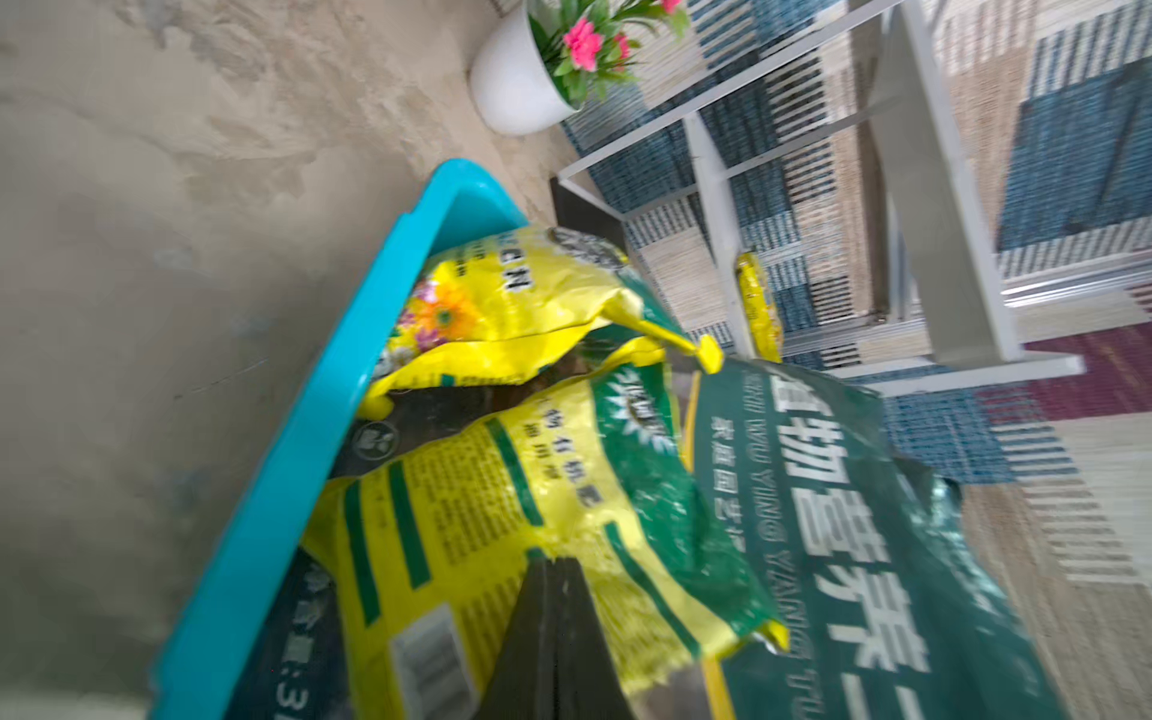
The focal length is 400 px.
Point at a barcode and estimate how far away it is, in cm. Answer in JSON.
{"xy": [434, 676], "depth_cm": 8.8}
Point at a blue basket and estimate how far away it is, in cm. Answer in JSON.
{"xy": [210, 651], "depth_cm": 8.6}
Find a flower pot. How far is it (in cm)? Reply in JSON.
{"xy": [522, 106], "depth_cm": 38.0}
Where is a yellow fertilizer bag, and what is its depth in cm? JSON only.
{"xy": [510, 296], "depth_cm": 15.3}
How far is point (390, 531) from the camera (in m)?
0.108
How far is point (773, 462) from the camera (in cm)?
20.6
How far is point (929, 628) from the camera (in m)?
0.158
